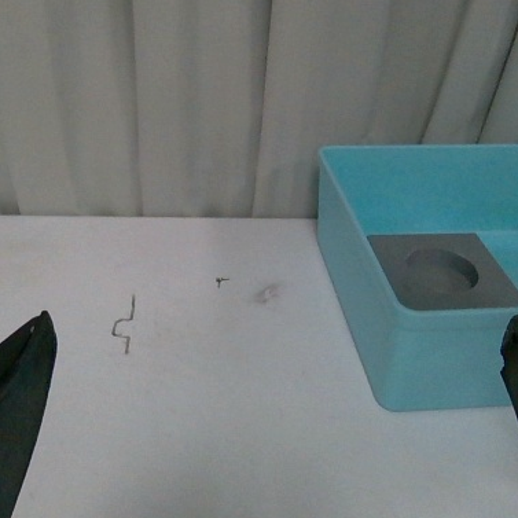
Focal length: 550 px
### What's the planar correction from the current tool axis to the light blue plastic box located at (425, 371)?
right by 13.0 cm, then down by 20.9 cm

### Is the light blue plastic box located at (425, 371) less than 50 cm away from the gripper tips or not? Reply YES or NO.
YES

